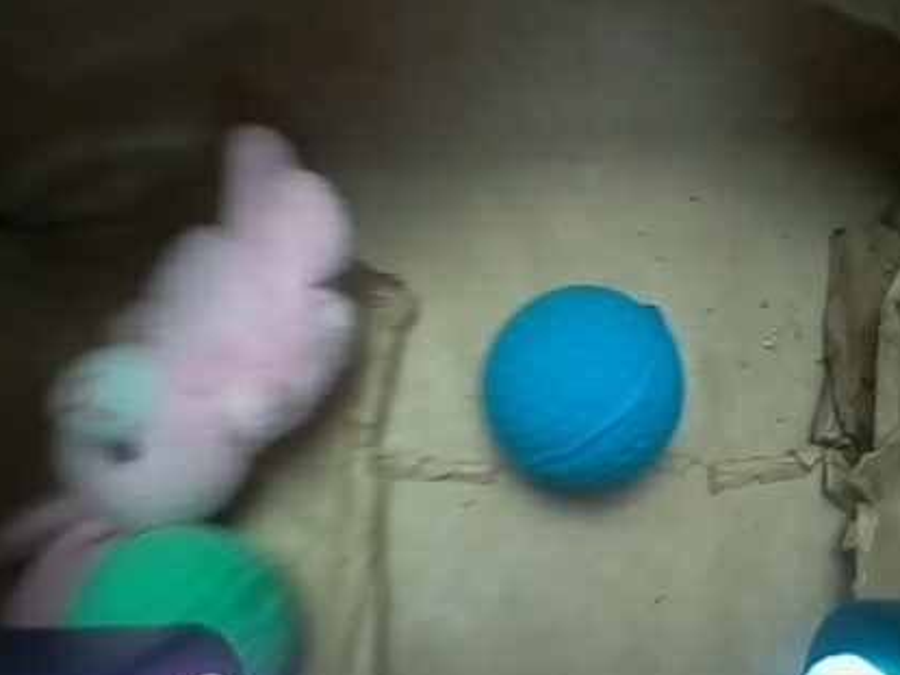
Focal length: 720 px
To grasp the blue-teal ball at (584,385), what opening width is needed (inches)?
1.5 in wide.
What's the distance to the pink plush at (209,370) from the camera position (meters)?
About 0.132 m.
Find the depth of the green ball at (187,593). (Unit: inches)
The camera is 4.8 in from the green ball at (187,593).
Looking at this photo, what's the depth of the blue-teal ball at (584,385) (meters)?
Maybe 0.129 m.
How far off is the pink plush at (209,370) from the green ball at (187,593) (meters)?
The distance is about 0.040 m.
